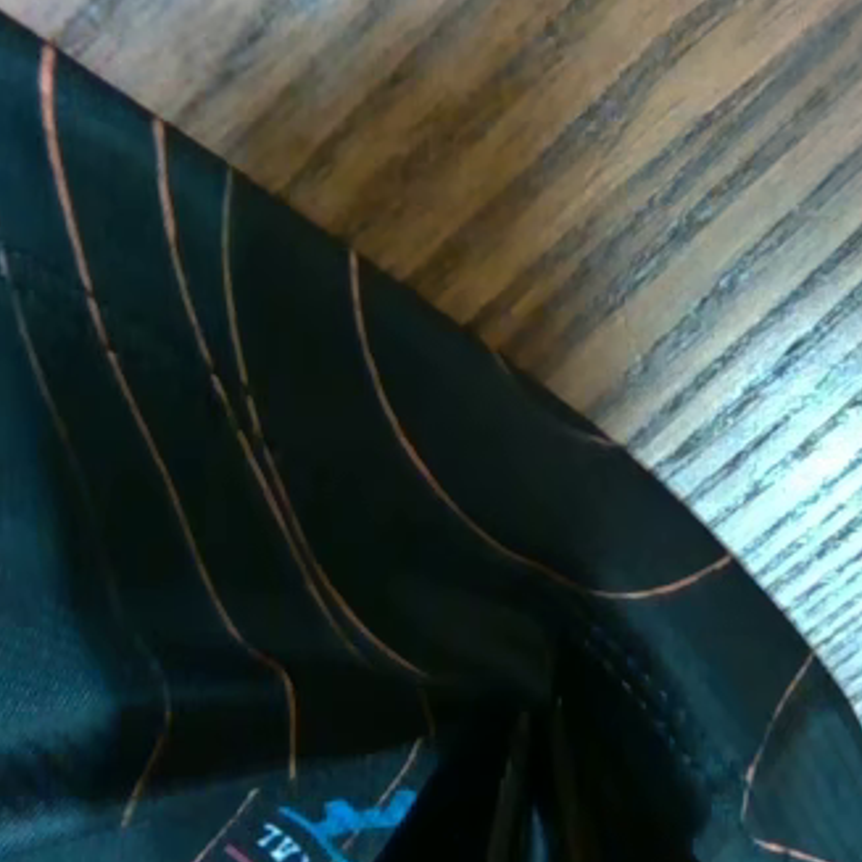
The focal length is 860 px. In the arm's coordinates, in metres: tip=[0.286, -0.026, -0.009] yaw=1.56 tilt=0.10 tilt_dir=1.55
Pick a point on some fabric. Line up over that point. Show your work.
Fabric: pixel (212, 607)
Spot straight below the gripper: (533, 737)
Error right in the picture ≈ -0.032 m
Error up in the picture ≈ 0.020 m
Picture right, in the arm's axes = (cos(yaw), sin(yaw)) = (cos(1.56), sin(1.56)) = (0.011, 1.000)
Picture up, in the arm's axes = (-sin(yaw), cos(yaw)) = (-1.000, 0.011)
Move = error right × picture right + error up × picture up = -0.032 × (0.011, 1.000) + 0.020 × (-1.000, 0.011) = (-0.020, -0.032) m
Target = tip + move = (0.286, -0.026) + (-0.020, -0.032) = (0.266, -0.058) m
Distance to move = √((-0.020)² + (-0.032)²) = 0.038 m
Lined up before moving (within 0.02 m)? 0.038 ≥ 0.02, so no
